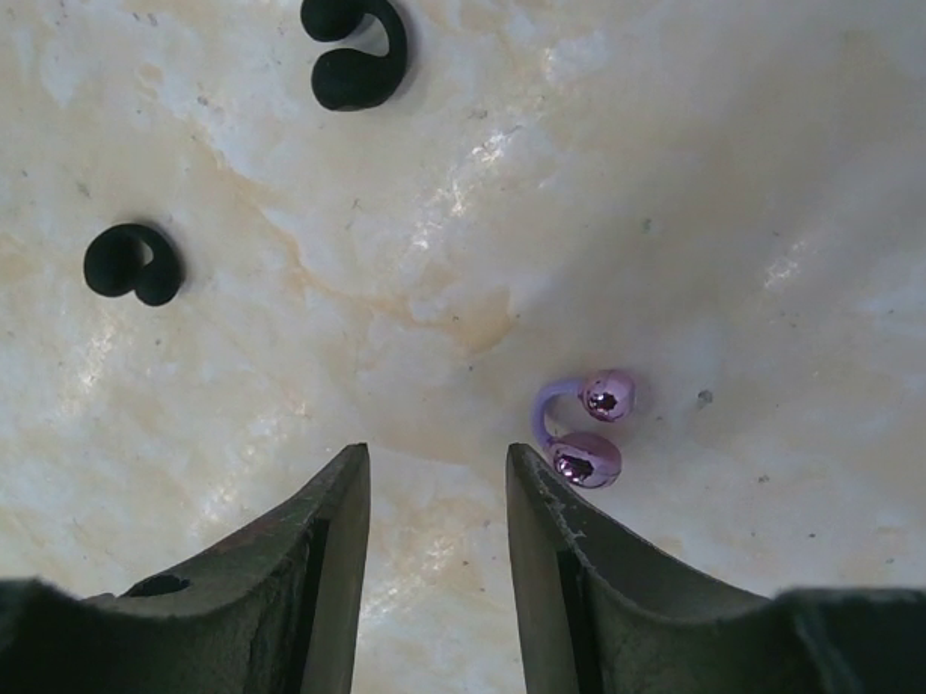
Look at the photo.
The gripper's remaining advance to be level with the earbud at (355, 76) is 6 cm.
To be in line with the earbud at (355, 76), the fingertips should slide 2 cm to the left.
